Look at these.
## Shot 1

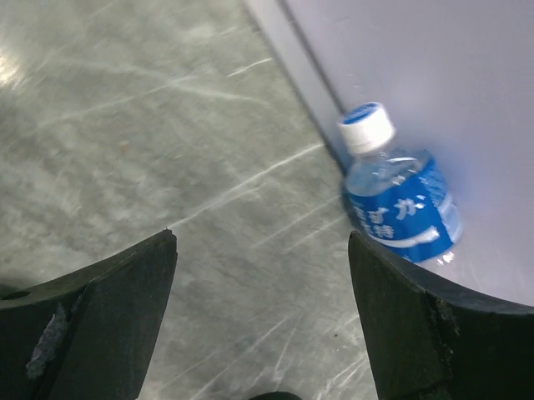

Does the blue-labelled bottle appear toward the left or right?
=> Right.
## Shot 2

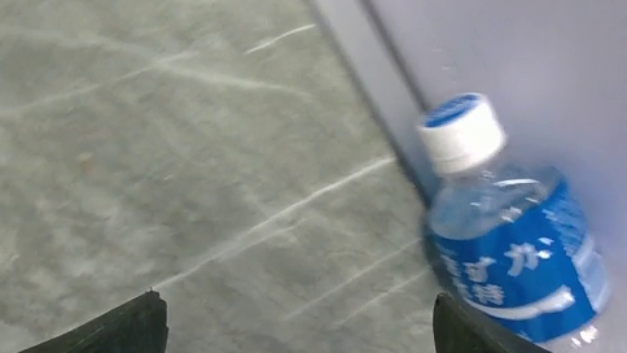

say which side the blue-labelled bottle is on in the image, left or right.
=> Right.
